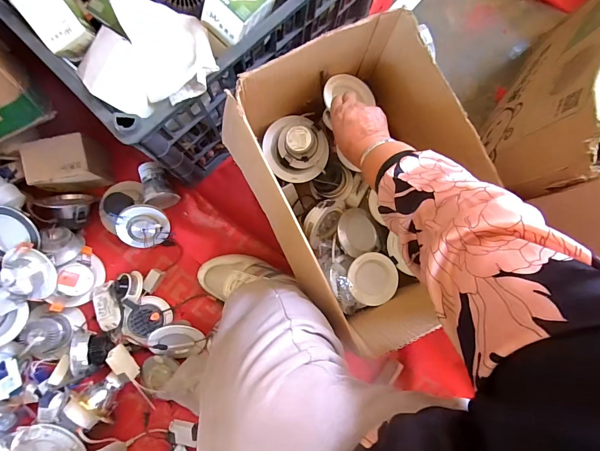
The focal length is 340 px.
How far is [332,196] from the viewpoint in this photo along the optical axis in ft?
2.077

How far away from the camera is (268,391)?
22.6 centimetres

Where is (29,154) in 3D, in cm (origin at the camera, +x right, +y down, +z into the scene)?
(-44.5, -11.5, 57.2)

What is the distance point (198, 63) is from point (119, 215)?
334 mm

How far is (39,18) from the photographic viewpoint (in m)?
0.405

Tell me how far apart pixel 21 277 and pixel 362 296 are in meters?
0.563

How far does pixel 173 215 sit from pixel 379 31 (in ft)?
1.592

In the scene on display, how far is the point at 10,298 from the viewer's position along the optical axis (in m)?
0.561

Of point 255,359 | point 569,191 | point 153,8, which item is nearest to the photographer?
point 255,359

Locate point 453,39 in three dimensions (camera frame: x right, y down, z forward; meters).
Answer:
(0.334, -0.403, 0.733)

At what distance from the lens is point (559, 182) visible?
383 millimetres

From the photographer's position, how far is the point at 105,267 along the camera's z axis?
668mm

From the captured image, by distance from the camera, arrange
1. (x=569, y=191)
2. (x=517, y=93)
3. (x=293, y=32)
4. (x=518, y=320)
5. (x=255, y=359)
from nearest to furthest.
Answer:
1. (x=518, y=320)
2. (x=255, y=359)
3. (x=569, y=191)
4. (x=293, y=32)
5. (x=517, y=93)

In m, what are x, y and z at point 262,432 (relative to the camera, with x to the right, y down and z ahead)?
(-0.023, 0.128, 0.206)

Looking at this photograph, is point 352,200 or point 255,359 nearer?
point 255,359

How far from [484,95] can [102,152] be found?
0.777 m

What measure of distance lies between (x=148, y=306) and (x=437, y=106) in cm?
60.1

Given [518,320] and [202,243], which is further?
[202,243]

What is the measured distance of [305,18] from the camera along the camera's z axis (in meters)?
0.500

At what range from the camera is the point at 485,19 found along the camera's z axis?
2.465ft

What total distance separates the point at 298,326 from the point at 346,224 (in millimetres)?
353

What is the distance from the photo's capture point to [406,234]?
1.163 ft
